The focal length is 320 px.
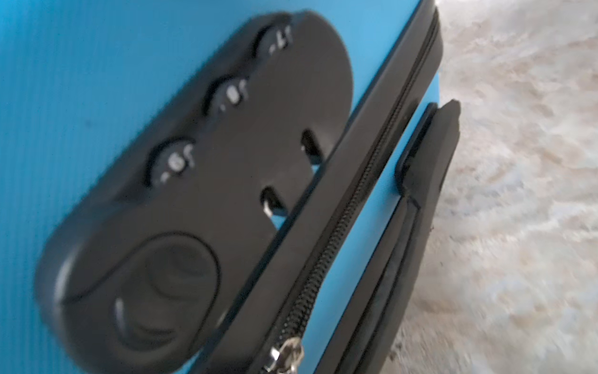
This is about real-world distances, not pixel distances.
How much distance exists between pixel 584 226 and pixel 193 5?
0.686 feet

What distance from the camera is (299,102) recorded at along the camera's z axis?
82 mm

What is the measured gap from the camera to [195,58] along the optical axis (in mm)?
64

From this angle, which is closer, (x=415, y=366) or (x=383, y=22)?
(x=383, y=22)

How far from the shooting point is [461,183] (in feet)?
0.734

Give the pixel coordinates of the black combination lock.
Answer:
(194, 195)

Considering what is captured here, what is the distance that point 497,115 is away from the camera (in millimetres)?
249

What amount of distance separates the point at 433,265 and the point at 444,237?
0.065 ft

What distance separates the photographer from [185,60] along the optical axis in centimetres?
6.3

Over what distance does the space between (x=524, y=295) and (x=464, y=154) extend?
10.5 centimetres

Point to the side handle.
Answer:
[416,215]

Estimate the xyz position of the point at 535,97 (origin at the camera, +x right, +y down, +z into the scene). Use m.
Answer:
(0.170, -0.058, 0.244)

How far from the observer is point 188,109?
6.3cm

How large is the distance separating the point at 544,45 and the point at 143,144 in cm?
32.6

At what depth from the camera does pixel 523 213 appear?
19.1 cm

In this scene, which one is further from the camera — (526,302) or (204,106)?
(526,302)

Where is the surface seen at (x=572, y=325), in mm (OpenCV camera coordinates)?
(126, 60, 146)

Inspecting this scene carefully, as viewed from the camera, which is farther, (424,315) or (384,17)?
(424,315)

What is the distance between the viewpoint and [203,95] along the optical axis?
65 mm
